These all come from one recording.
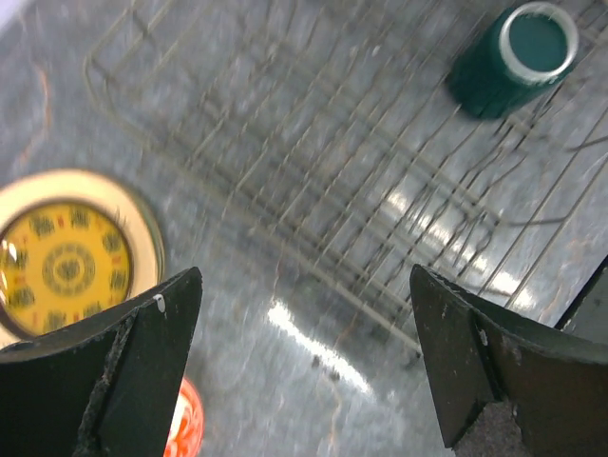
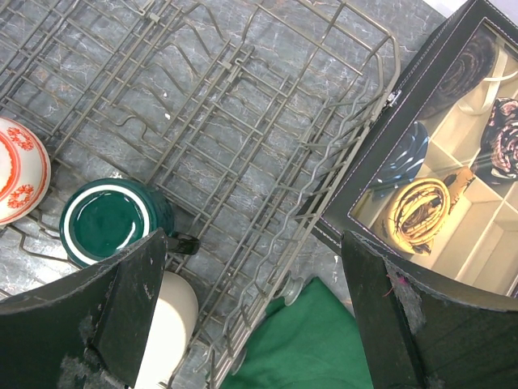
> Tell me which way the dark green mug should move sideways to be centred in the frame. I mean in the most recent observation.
right
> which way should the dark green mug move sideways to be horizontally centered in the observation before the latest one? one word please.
left
